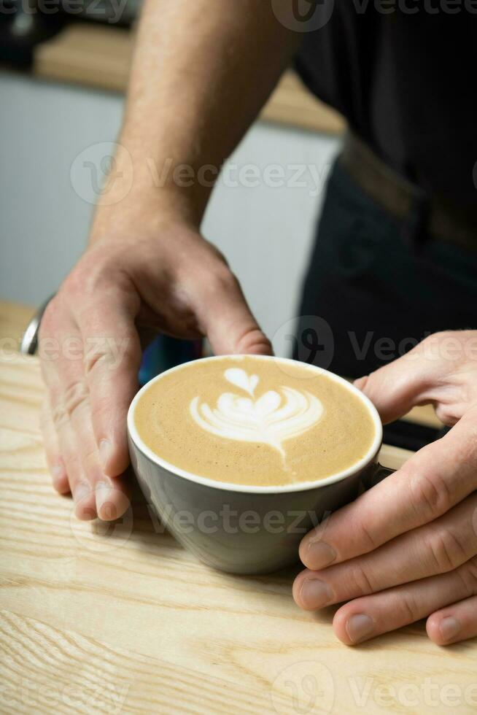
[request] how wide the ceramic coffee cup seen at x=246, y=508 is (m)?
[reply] about 0.093 m
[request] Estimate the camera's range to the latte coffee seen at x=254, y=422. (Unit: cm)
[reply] about 49.6 cm
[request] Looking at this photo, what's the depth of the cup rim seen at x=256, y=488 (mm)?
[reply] about 447 mm
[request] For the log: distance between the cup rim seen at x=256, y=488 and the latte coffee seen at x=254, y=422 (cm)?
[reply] about 5.4 cm
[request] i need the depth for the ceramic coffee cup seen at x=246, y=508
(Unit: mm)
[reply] about 452 mm
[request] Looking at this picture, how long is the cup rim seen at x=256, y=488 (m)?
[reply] about 0.098 m
